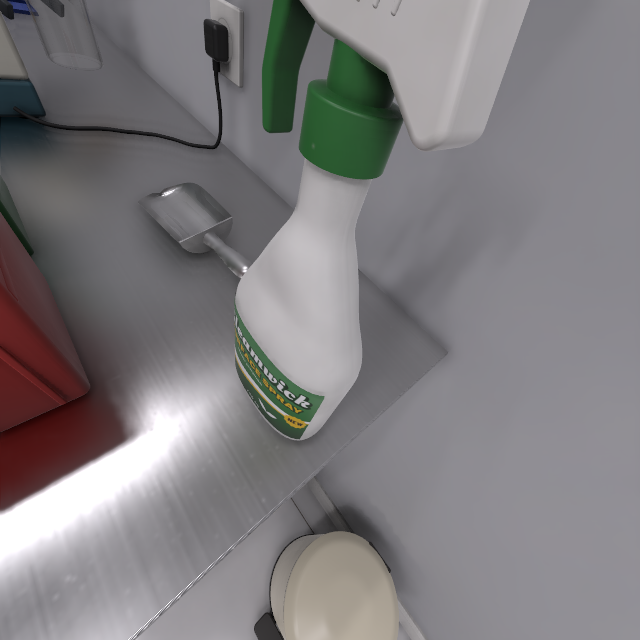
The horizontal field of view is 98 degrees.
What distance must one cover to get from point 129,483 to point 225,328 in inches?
5.75

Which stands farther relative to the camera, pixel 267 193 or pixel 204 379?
pixel 267 193

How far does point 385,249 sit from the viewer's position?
0.356 meters

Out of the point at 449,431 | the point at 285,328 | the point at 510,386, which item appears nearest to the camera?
the point at 285,328

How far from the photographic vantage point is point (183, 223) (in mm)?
370

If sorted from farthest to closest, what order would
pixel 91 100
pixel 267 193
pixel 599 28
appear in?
pixel 91 100, pixel 267 193, pixel 599 28

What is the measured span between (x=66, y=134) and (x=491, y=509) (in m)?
0.857

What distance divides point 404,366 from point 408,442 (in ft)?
0.786

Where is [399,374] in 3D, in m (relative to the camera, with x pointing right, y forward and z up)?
(0.087, 0.304, -0.060)

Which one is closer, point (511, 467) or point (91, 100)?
point (511, 467)

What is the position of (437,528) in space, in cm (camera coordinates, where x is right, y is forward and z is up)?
(21.9, 52.0, -38.9)

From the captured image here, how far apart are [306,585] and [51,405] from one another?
63.7 cm

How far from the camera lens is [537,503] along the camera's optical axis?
0.336 m

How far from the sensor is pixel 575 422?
10.56 inches

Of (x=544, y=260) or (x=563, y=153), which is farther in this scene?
(x=544, y=260)

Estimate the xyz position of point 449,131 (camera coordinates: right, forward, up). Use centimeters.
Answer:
(3.1, 6.7, 4.5)

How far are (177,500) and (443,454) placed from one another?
1.242 feet

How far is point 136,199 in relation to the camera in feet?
1.257

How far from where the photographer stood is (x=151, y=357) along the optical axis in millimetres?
254

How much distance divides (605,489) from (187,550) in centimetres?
37.6

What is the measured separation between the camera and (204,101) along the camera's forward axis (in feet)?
1.773

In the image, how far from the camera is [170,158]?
0.467 metres

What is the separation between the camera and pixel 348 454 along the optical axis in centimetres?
68.5
